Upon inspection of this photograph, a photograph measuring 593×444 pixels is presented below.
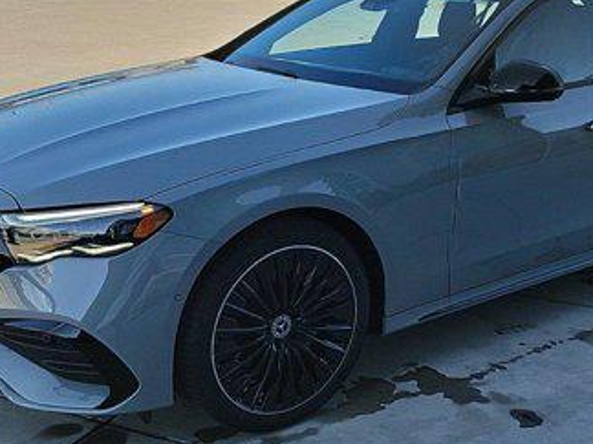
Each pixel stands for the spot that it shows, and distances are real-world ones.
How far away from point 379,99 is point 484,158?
478 millimetres

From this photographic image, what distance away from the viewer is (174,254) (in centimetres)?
301

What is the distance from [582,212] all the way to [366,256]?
1.20m

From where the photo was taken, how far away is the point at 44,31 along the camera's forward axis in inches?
589

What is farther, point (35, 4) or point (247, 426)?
point (35, 4)

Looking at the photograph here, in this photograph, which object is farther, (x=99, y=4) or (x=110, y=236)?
(x=99, y=4)

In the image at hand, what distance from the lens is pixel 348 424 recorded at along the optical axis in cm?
348

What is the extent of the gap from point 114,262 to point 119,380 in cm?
38

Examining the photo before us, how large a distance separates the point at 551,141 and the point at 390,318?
1.03 metres

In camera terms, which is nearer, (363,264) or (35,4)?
(363,264)

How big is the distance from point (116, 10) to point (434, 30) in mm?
15337

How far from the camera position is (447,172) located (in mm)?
3614

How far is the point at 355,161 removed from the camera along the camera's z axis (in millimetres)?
3362

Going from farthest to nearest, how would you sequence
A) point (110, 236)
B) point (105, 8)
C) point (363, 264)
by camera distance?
point (105, 8)
point (363, 264)
point (110, 236)

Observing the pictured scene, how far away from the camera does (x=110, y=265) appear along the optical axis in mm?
2970

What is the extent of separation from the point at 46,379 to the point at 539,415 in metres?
1.72

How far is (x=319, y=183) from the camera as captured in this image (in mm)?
3255

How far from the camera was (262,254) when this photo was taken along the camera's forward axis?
10.5ft

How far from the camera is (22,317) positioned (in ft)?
9.96

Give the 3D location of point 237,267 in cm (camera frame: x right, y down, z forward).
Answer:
(-19, 15, 316)

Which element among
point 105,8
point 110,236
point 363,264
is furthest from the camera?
point 105,8

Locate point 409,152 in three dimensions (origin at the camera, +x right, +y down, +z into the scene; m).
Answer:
(0.41, -0.25, 3.51)

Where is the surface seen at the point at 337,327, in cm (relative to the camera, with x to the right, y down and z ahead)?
(15, 37, 347)
